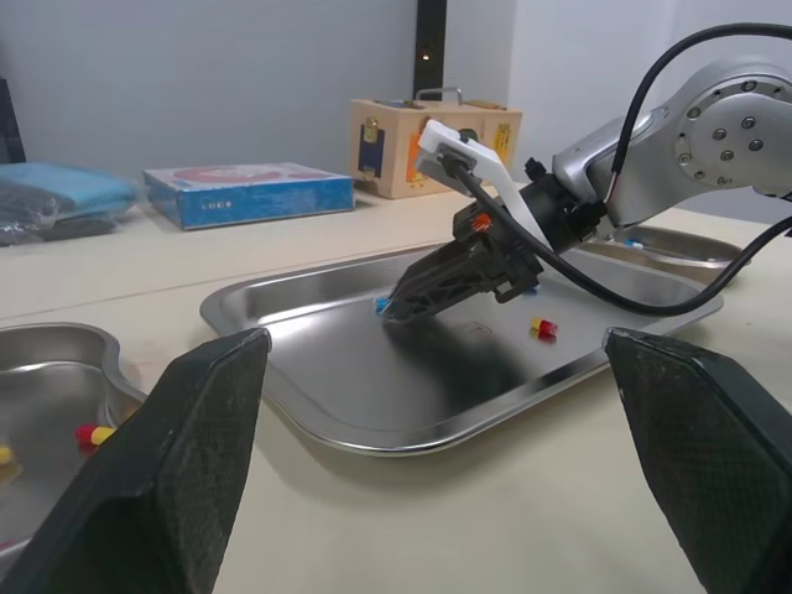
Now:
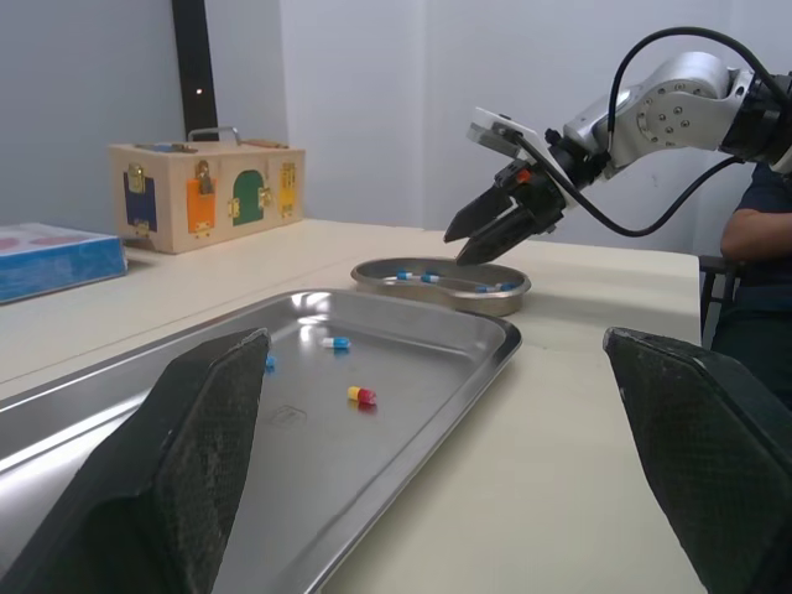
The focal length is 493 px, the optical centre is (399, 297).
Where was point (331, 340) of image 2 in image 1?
hidden
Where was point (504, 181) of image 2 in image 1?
moved
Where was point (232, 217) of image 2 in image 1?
hidden
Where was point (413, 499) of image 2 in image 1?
[576, 408]
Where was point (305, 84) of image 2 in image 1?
[532, 46]
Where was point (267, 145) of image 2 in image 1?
[486, 106]
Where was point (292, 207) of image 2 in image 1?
hidden
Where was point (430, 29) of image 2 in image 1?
out of view
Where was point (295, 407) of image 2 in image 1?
[482, 324]
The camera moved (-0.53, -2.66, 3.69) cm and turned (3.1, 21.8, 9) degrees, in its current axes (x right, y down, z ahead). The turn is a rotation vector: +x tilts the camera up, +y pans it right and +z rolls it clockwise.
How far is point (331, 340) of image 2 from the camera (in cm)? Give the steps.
Match in image 1: hidden, so can't triangulate
Depth by eye ≈ 36.1 cm
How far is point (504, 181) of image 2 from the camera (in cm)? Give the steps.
Match in image 1: it moved, so can't triangulate
Depth by eye ≈ 40.3 cm
